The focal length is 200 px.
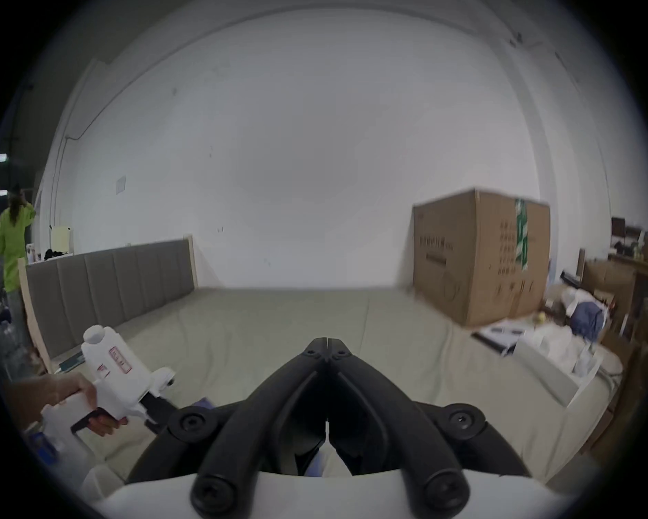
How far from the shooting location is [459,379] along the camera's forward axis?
340 millimetres

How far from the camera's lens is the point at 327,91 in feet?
3.321

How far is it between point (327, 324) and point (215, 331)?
0.427 m

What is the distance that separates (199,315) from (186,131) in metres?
1.449

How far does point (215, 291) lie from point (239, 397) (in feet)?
3.203

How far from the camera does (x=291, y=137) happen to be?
108.7cm

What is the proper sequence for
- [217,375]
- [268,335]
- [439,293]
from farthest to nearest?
[439,293] > [268,335] > [217,375]

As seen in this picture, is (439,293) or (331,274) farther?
(331,274)

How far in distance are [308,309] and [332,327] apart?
201mm

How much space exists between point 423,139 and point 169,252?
1.786 metres

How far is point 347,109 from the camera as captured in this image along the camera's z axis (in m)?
1.031

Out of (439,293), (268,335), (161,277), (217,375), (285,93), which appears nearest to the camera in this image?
(217,375)

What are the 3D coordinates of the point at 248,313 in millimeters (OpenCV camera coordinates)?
(-337, 243, 816)

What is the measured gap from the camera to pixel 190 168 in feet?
3.772

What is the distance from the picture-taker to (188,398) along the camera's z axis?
0.298m

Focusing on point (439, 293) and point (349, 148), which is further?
point (349, 148)

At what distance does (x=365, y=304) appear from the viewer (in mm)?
899

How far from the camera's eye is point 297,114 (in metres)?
1.057

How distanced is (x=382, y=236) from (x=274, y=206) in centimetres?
68.8

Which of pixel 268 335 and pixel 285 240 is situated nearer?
pixel 268 335

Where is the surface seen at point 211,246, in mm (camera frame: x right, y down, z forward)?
(-783, -92, 1221)

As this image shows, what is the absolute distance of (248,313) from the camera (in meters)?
0.816

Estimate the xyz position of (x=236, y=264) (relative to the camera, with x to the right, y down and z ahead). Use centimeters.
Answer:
(-58.6, 3.6, 122.7)
